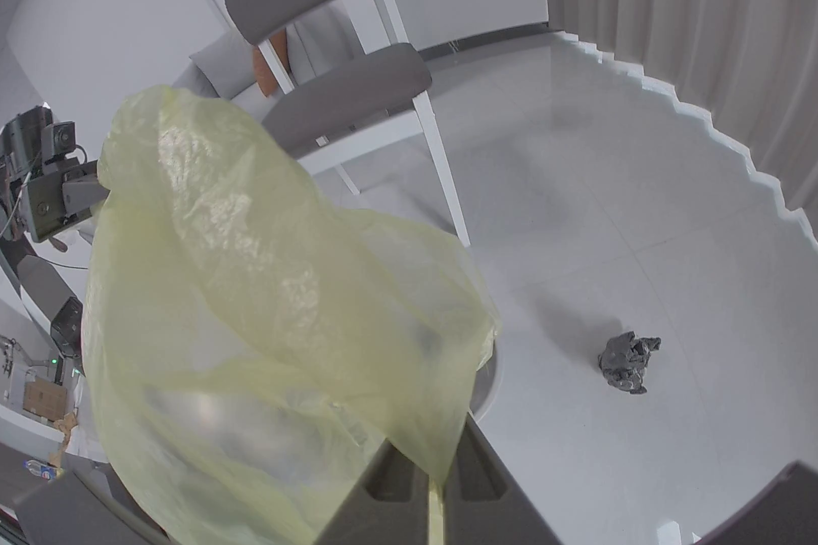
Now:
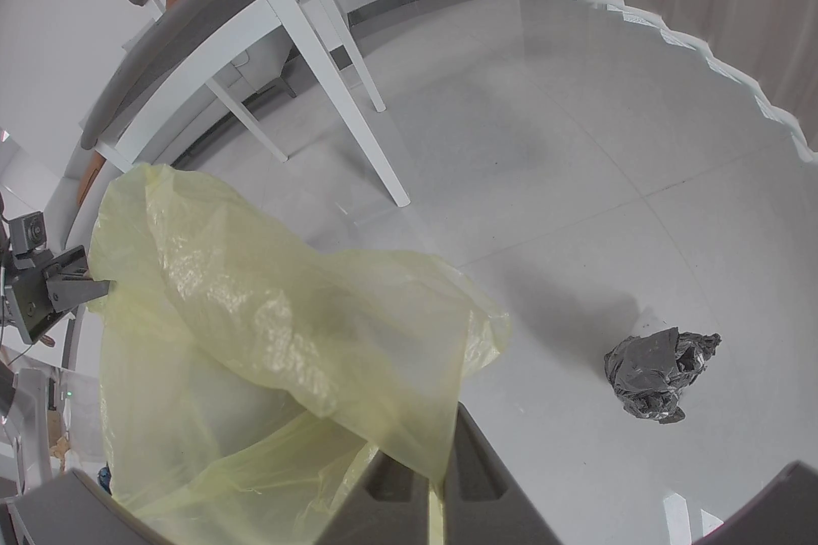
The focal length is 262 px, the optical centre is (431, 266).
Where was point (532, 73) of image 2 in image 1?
[561, 145]
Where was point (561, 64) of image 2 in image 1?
[585, 137]
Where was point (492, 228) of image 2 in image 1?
[528, 268]
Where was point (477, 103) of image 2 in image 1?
[519, 169]
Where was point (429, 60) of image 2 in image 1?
[478, 121]
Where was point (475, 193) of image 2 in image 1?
[516, 242]
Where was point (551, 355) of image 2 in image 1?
[563, 353]
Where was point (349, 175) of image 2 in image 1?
[419, 216]
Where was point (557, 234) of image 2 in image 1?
[571, 275]
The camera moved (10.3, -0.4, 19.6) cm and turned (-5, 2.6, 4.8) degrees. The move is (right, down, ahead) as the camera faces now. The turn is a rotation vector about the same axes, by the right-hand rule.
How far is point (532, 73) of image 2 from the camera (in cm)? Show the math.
In image 1: (561, 145)
Lens distortion: too large to triangulate
Depth ~ 56.6 cm
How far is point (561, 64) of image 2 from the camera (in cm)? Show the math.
In image 1: (585, 137)
Lens distortion: too large to triangulate
Depth ~ 55.7 cm
